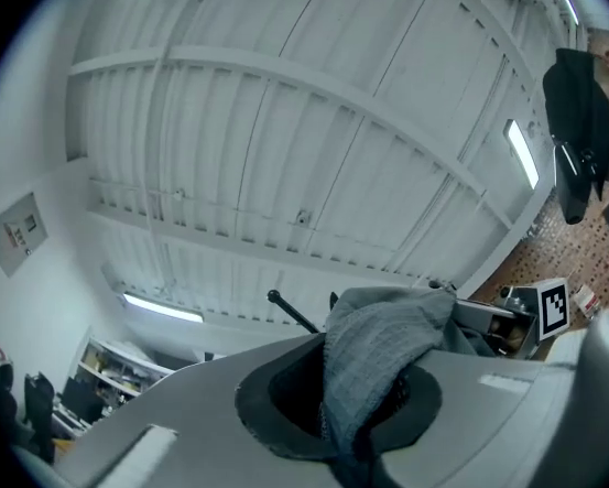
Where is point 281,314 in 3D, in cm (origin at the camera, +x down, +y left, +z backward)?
(108.4, 37.0, -246.8)

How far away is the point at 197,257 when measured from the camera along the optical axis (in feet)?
5.820

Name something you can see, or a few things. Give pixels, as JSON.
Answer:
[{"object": "black coat rack peg", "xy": [291, 312]}, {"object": "grey cloth", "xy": [383, 340]}]

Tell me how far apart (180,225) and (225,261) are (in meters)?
0.613

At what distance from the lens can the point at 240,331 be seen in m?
2.365

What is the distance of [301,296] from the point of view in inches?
87.33

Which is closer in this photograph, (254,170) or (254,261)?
(254,170)

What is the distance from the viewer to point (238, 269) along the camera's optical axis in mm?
1892

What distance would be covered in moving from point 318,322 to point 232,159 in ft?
8.520

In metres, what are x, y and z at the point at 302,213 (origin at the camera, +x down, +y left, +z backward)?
(-0.278, 0.022, -1.491)

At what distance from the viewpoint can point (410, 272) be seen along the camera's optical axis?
2.050m

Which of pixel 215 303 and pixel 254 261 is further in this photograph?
pixel 215 303

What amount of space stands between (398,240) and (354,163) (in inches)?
40.34

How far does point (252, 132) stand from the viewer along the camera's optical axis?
3.623 feet

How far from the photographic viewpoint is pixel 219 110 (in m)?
0.991

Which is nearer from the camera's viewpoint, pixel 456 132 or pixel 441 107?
pixel 441 107

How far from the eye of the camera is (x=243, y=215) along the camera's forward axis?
150.3 cm

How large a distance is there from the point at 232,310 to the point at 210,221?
148.3 cm
